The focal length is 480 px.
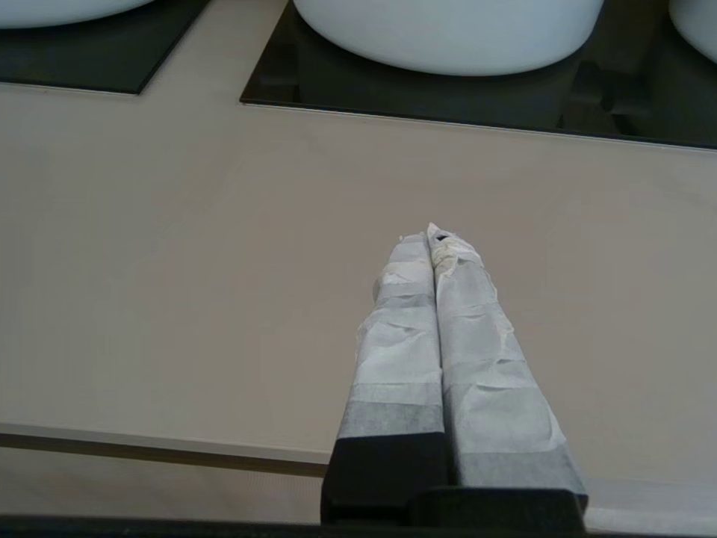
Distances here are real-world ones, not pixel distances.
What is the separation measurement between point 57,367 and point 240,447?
0.351ft

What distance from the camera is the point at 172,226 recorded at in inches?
12.22

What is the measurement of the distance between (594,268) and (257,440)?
21.6 cm

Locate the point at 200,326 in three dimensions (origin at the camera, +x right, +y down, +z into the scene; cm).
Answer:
(-8.5, 3.1, 26.6)

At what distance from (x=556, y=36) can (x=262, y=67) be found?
24.9 centimetres

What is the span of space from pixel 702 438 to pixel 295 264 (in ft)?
0.77

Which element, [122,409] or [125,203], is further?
[125,203]

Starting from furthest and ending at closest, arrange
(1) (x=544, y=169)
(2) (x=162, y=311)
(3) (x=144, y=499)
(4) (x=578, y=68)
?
(4) (x=578, y=68) > (1) (x=544, y=169) > (2) (x=162, y=311) > (3) (x=144, y=499)

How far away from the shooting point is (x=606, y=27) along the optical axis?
0.47 m

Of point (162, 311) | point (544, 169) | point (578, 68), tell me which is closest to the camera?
point (162, 311)

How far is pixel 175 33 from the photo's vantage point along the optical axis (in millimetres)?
450

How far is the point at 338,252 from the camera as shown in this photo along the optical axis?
0.29m

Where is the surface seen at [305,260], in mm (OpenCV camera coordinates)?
(-31, -5, 292)

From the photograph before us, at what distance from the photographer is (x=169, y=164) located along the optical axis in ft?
1.13

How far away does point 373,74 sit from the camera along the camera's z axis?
40.8 cm

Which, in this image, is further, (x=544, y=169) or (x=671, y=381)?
(x=544, y=169)

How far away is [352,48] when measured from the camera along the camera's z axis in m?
0.42

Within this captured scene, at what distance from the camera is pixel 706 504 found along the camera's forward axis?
205 mm

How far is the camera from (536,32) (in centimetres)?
38.0

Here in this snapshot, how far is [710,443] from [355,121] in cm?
30.5

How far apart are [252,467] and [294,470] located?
19 millimetres

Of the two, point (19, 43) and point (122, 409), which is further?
point (19, 43)

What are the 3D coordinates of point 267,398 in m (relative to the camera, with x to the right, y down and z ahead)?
(-0.045, 0.064, 0.241)
